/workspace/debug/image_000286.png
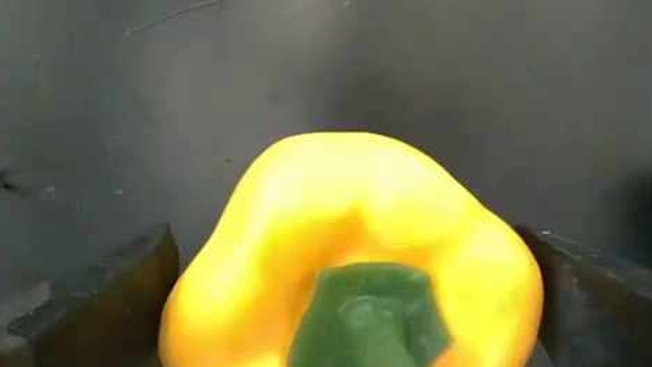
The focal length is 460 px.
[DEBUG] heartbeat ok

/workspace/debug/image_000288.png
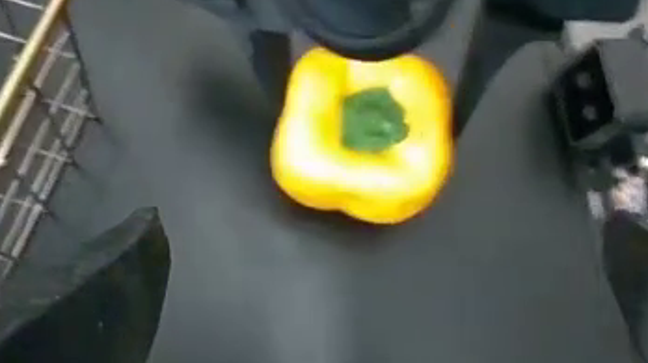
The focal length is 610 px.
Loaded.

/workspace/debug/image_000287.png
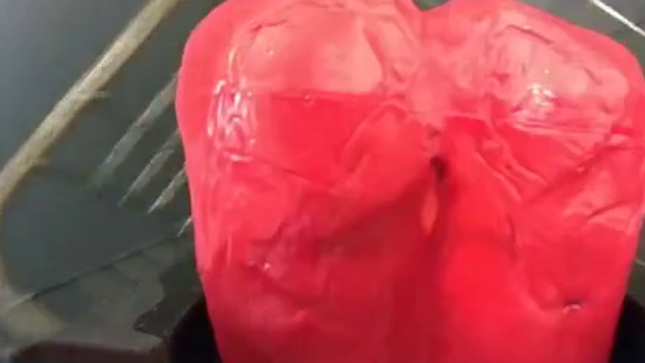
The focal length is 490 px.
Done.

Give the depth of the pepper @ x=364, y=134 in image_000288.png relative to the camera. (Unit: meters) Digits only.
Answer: 0.240
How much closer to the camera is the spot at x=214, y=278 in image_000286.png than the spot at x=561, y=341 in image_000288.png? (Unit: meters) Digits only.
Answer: 0.219
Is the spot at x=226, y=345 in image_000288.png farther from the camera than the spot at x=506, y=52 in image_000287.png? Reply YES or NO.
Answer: YES
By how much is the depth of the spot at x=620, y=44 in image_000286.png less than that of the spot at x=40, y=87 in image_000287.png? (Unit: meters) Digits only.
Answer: 0.102
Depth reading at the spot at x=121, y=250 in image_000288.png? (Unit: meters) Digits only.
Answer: 0.088
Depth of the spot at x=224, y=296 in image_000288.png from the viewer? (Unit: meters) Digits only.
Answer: 0.287
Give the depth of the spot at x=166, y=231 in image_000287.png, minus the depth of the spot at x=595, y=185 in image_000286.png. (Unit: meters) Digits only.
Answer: 0.103
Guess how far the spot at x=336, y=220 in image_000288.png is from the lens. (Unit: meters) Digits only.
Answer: 0.303
